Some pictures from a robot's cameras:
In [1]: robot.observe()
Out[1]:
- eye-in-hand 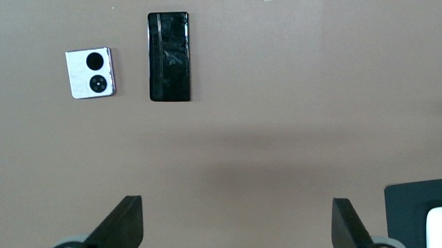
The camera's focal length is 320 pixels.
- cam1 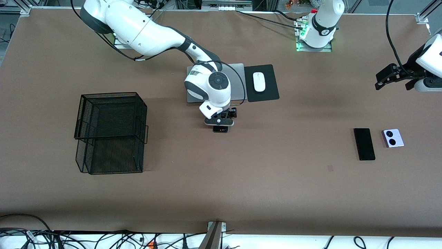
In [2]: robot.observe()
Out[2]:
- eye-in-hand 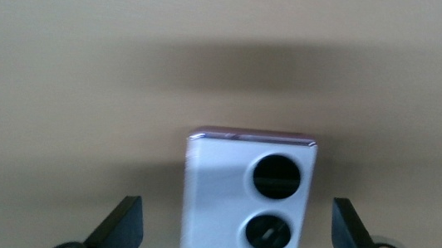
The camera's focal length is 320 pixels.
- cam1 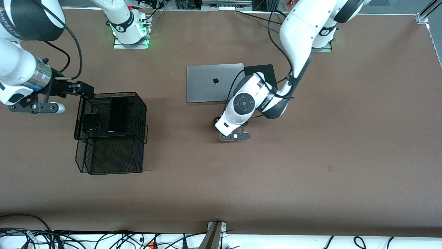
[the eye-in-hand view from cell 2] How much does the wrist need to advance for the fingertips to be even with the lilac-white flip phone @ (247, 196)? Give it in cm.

3.0cm.

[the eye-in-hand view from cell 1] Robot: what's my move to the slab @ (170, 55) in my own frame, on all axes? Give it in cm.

Left by 14.5cm; up by 7.5cm; forward by 41.0cm.

